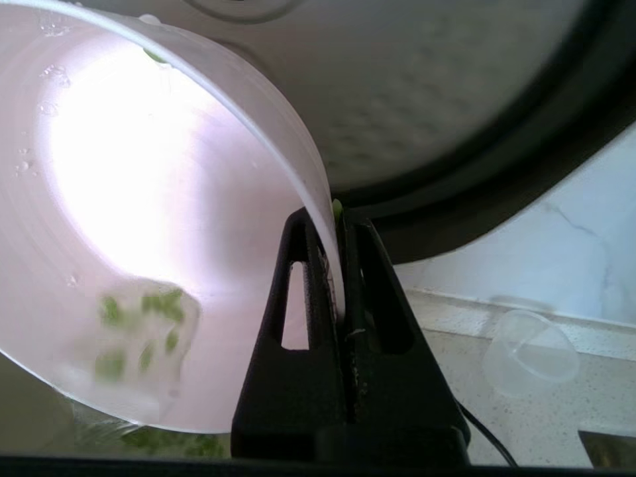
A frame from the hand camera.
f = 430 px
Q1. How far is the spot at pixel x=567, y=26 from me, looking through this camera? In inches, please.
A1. Roughly 5.7 inches.

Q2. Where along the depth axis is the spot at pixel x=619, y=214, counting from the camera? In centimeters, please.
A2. Roughly 43.0 centimeters.

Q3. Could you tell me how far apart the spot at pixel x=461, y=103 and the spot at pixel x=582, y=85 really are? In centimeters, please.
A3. Roughly 4.2 centimeters.

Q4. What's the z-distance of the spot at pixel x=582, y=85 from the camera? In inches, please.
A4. Roughly 5.9 inches.

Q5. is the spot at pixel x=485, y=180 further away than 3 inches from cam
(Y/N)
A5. Y.

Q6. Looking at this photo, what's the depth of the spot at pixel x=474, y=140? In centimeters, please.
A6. Roughly 18.7 centimeters.

